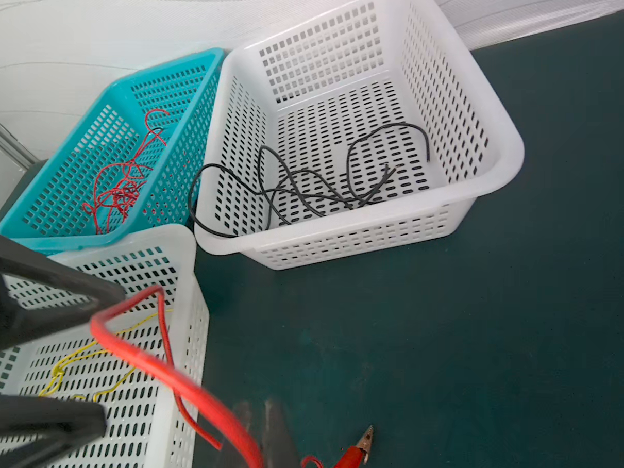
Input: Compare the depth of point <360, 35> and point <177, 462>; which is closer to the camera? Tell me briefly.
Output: Of point <177, 462> and point <360, 35>, the one nearer the lens is point <177, 462>.
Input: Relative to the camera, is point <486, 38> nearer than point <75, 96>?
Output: Yes.
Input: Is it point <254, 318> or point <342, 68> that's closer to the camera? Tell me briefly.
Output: Between point <254, 318> and point <342, 68>, the one that comes first in depth is point <254, 318>.
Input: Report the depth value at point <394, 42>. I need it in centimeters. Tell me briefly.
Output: The distance between the lens and point <394, 42> is 48.5 cm.
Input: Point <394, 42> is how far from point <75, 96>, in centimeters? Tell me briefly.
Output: A straight line from point <75, 96> to point <394, 42> would be 59.2 cm long.
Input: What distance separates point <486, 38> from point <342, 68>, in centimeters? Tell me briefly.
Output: The distance separating point <486, 38> and point <342, 68> is roughly 19.3 cm.
